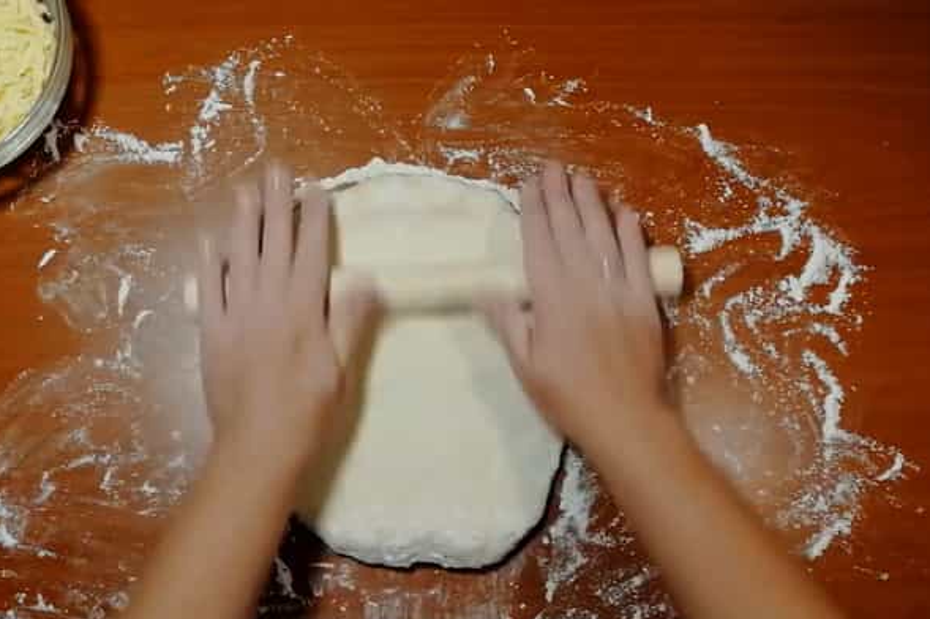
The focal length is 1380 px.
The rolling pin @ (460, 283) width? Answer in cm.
2.6 cm
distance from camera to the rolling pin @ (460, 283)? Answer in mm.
846 mm
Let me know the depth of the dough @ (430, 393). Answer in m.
0.876 m
